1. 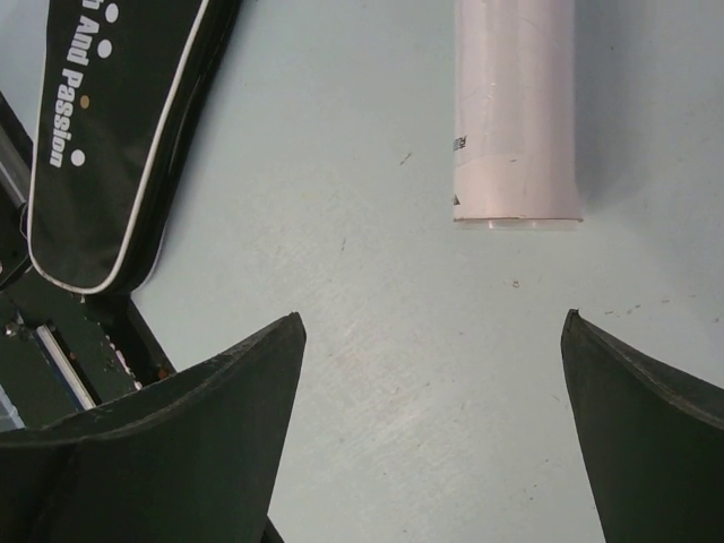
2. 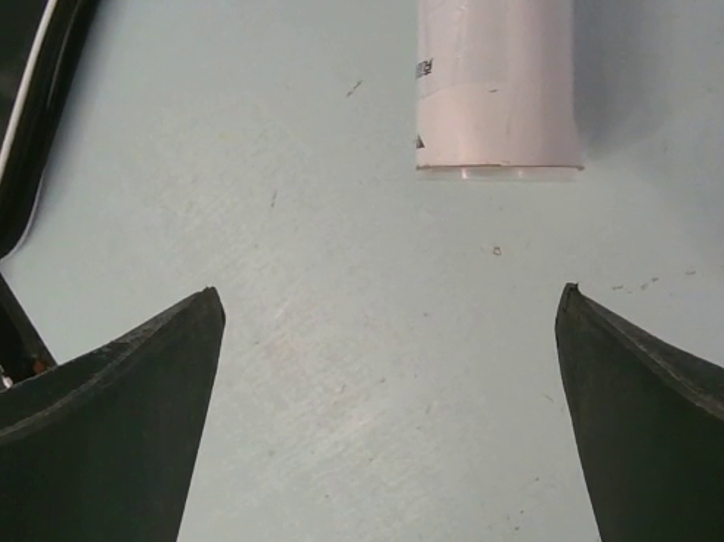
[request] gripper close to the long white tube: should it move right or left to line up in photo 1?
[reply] right
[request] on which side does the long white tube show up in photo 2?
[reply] right
